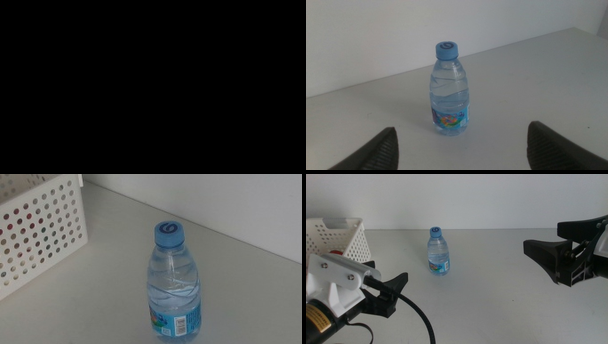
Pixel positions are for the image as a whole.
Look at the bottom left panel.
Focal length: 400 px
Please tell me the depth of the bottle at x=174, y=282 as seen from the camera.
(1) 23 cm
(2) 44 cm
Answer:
(2)
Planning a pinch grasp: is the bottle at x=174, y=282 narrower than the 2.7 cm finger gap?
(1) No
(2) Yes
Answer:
(1)
